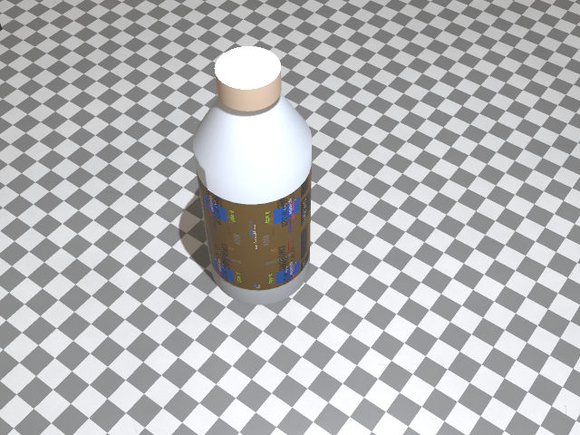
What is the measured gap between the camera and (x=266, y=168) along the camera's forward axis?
1.191 feet

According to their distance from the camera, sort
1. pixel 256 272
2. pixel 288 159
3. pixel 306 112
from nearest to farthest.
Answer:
pixel 288 159 < pixel 256 272 < pixel 306 112

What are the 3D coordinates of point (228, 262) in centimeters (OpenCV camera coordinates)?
(-3.3, 2.4, 42.0)

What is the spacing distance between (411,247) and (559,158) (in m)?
0.130

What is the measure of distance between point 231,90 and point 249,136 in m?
0.025

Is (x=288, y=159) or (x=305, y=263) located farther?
(x=305, y=263)

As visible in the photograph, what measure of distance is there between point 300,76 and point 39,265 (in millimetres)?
234

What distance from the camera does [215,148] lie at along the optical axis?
0.365 m

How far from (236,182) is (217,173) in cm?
1.1

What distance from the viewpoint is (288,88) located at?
0.564 meters

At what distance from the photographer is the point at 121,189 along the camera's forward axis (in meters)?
0.503

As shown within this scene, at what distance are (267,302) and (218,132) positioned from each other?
123 millimetres

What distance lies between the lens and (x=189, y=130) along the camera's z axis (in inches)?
21.16

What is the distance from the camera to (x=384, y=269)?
0.461m

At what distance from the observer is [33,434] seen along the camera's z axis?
39.7cm

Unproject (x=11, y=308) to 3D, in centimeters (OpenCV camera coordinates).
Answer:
(-16.1, 5.3, 44.5)

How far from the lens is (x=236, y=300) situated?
0.447 m

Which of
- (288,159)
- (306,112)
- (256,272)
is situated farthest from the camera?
(306,112)

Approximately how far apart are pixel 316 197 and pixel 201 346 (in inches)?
5.04

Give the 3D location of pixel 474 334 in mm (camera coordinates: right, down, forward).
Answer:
(103, 66, 432)

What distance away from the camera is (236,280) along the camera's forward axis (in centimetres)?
43.1

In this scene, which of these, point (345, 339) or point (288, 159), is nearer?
point (288, 159)
